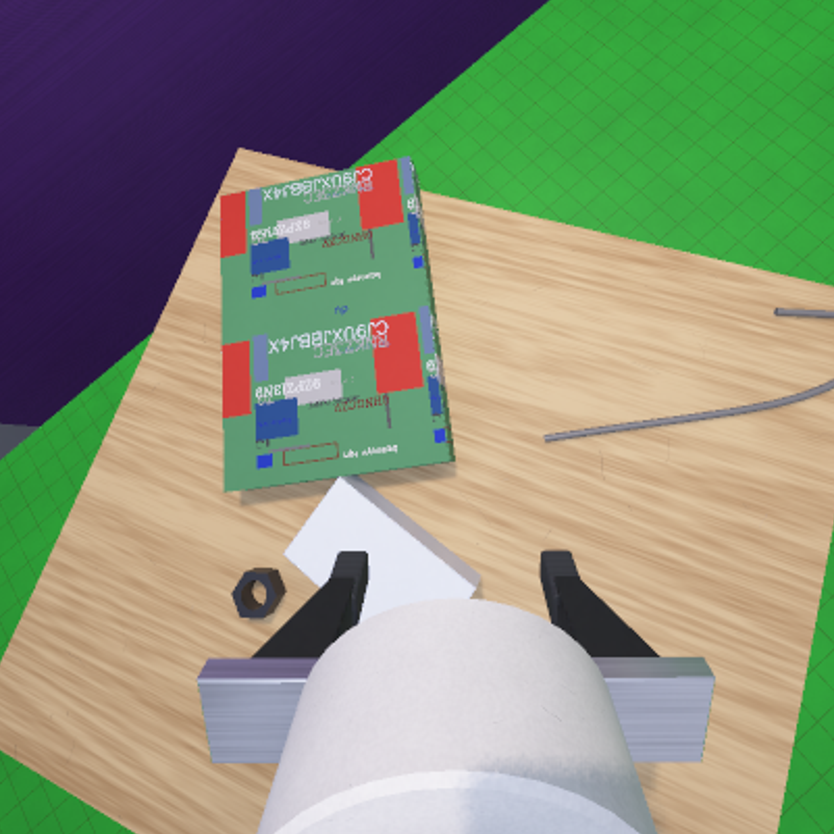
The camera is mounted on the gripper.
Prompt: Side offset from my fingertips to the nut near x=246, y=593?
Response: left by 12.9 centimeters

Prompt: Quick one: lateral offset from the jaws to the book near x=329, y=329?
Response: left by 8.0 centimeters

Prompt: Distance of the block near x=389, y=548 from the gripper fingertips?
Response: approx. 12.9 centimeters

Prompt: camera image wise should i go up or down to be aiming at the nut near x=246, y=593
Response: down

Prompt: What's the straight-line gap from fingertip to point x=787, y=508?
Response: approx. 22.8 centimeters

